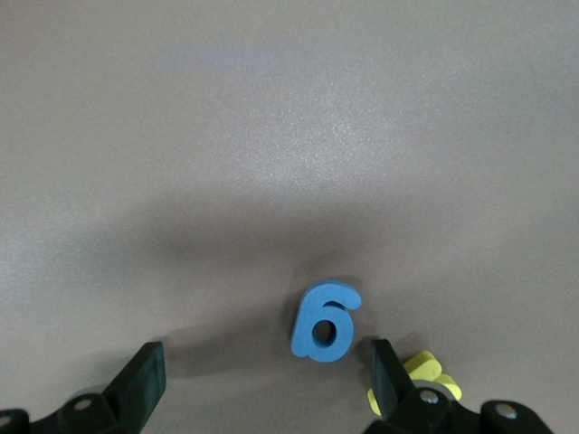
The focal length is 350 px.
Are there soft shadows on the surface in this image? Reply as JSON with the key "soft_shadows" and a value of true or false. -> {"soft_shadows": true}
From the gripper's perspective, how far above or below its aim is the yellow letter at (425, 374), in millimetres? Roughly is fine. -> down: 3 mm
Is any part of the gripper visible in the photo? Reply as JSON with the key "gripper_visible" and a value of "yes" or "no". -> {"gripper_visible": "yes"}
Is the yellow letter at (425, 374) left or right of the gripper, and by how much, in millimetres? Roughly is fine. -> right: 66 mm
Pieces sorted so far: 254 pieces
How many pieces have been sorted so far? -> 254 pieces
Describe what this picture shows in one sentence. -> Two black gripper fingers reach over a plain greyish surface with a blue piece shaped like a 6 between them and a yellow piece partly hidden behind the right finger.
